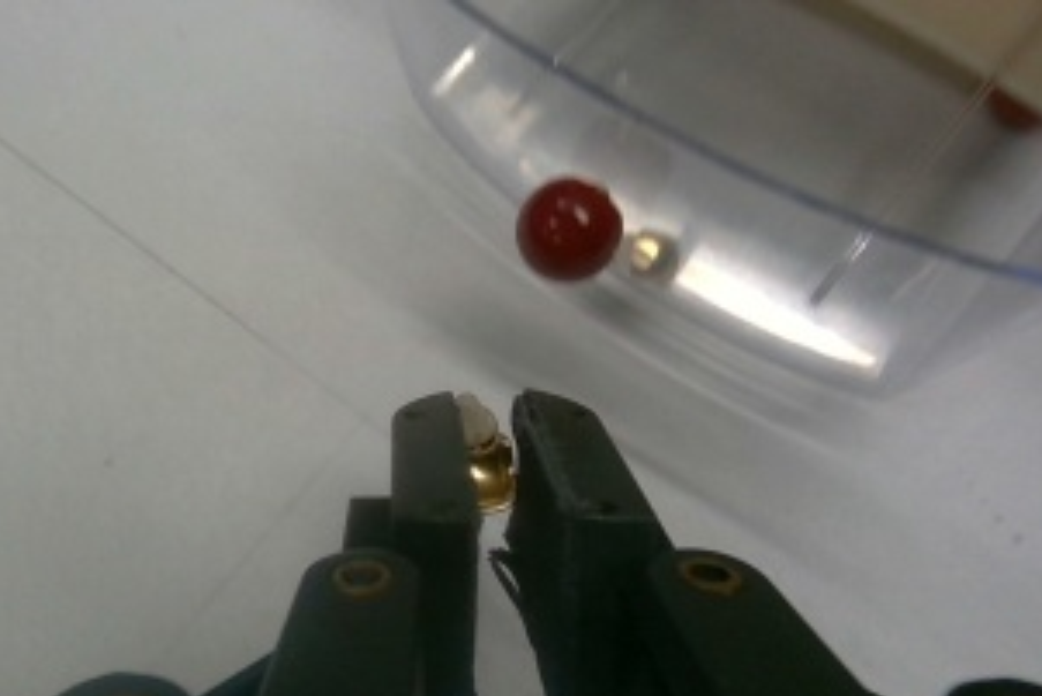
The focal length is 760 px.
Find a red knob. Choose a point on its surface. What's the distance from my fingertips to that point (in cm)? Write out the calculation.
Where the fingertips would meet: pixel (480, 458), depth ≈ 11.2 cm
Red knob: pixel (572, 226), depth ≈ 12.0 cm
Ahead = object depth - fingertip depth = 12.0 - 11.2 = 0.8 cm
Right of the fingertips ≈ 1.5 cm
Down from the fingertips ≈ -3.6 cm
Distance = √(ahead² + right² + down²) = √(0.8² + 1.5² + (-3.6)²) = 4.0 cm
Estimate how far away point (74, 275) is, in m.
0.180
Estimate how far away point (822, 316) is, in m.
0.156
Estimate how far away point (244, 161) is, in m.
0.185
